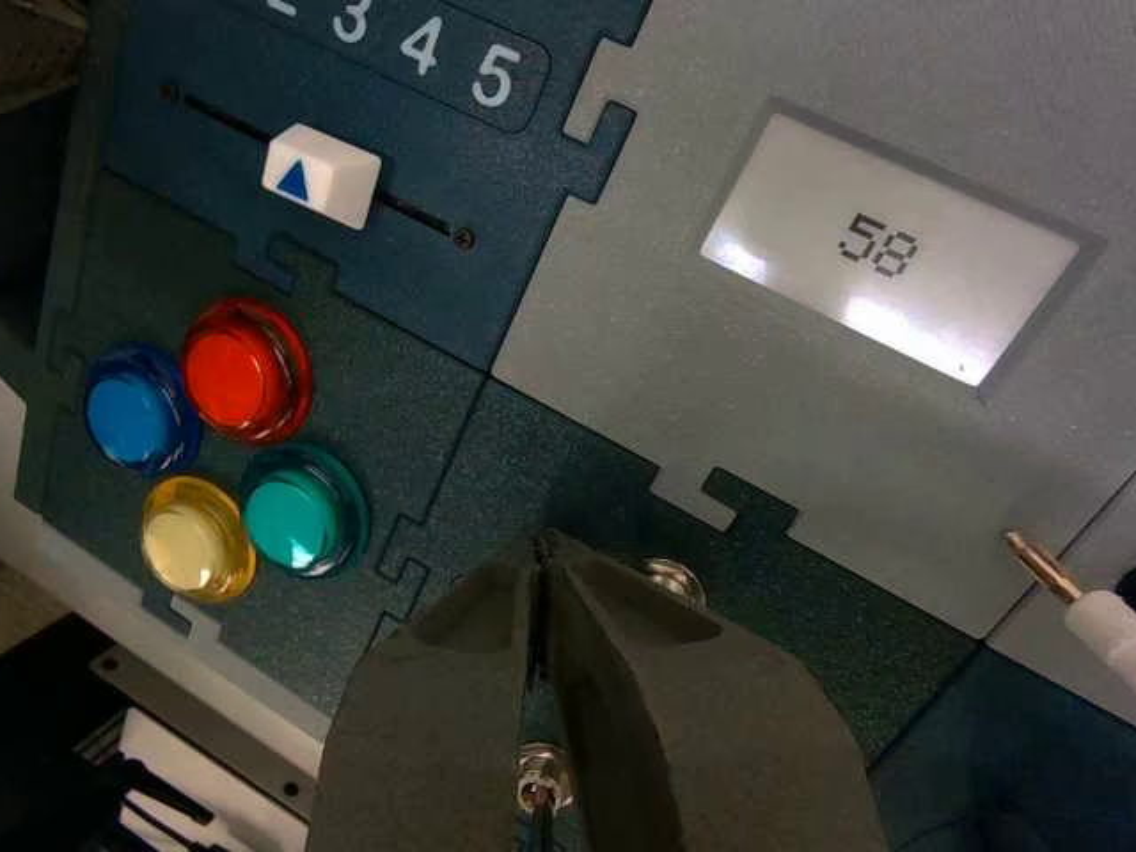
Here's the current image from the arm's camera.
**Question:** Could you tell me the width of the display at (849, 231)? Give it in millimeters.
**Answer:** Roughly 25 millimeters

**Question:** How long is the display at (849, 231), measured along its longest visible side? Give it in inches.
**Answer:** Roughly 1.9 inches

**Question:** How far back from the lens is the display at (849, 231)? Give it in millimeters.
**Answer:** Roughly 121 millimeters

